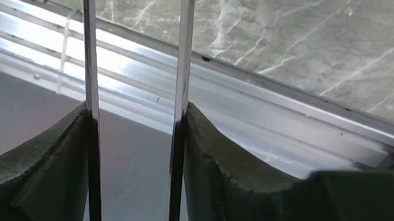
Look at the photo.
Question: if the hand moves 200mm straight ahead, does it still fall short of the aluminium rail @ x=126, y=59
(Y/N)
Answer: N

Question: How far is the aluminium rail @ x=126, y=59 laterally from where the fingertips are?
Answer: left by 17mm

